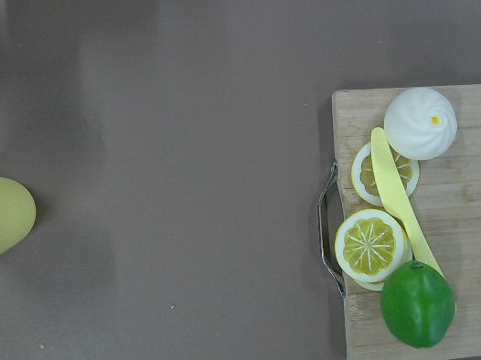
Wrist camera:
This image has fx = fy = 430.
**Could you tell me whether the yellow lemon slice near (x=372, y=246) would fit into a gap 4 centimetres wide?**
No.

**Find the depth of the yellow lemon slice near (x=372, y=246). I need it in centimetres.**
About 34.1 centimetres.

